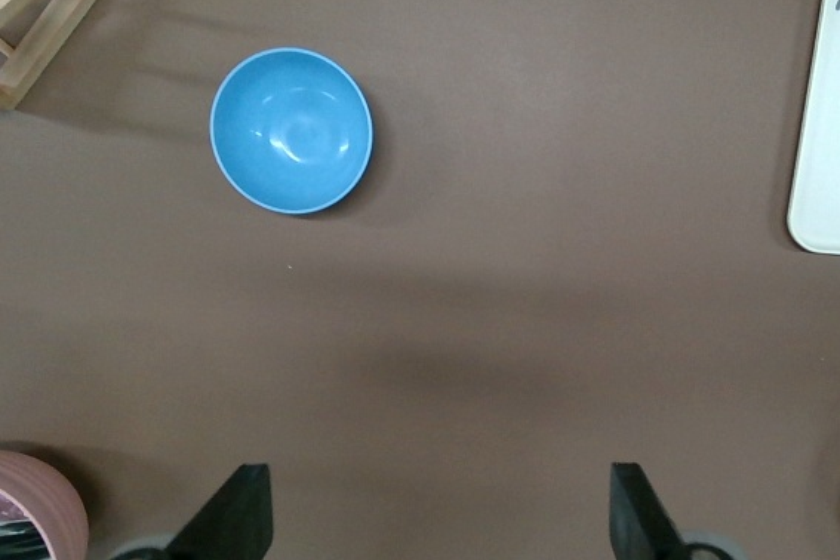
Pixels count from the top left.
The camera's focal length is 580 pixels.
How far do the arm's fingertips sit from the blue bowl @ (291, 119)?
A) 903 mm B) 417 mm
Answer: B
